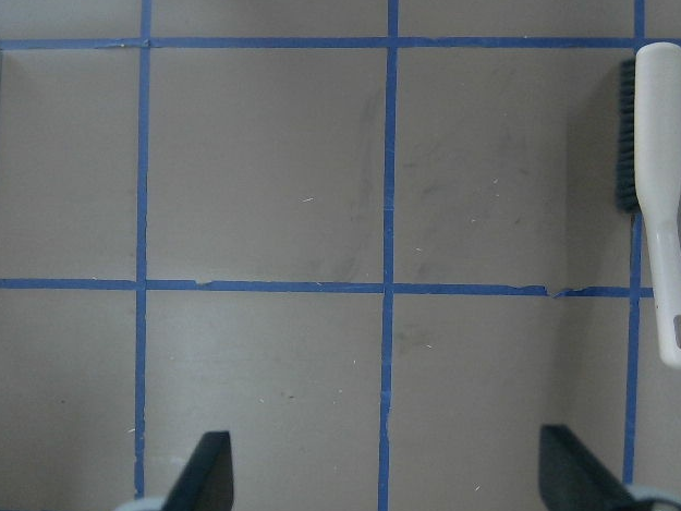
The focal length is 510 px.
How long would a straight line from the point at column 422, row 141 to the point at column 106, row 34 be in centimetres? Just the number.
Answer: 32.4
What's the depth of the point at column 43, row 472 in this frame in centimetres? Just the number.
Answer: 50.6
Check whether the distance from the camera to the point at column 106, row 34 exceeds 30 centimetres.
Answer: Yes
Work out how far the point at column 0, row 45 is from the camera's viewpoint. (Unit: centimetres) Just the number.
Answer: 49.7
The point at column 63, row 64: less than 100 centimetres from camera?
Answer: Yes
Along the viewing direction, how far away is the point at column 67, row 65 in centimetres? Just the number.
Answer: 49.5
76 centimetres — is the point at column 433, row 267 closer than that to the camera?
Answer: Yes
